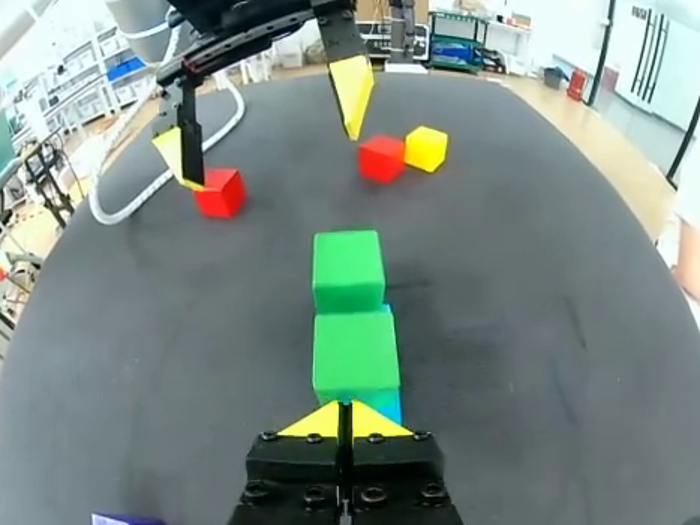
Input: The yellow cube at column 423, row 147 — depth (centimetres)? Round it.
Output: about 27 centimetres
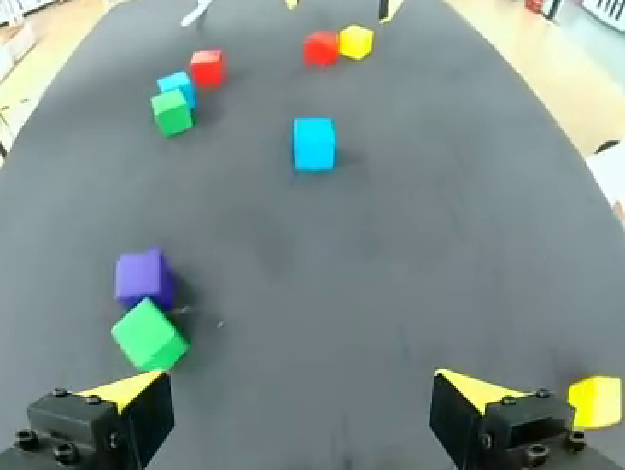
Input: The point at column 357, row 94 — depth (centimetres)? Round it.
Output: about 36 centimetres
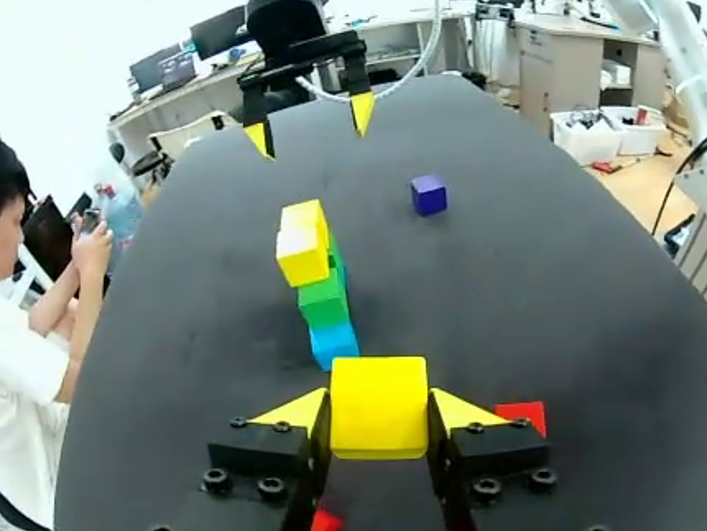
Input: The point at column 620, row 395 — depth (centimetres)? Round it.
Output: about 18 centimetres
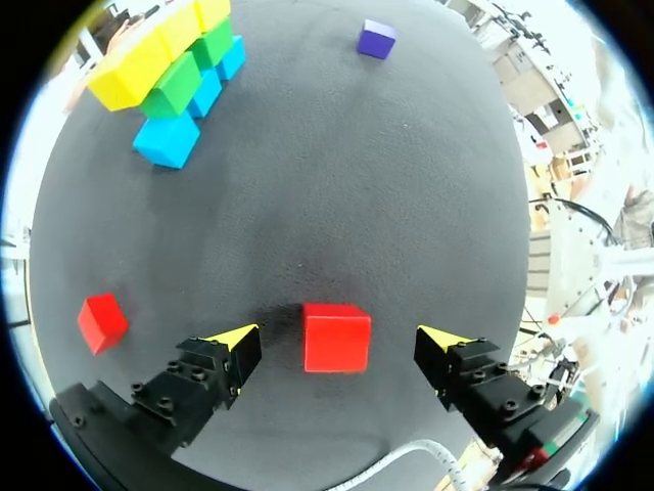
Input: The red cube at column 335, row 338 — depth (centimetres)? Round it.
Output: about 9 centimetres
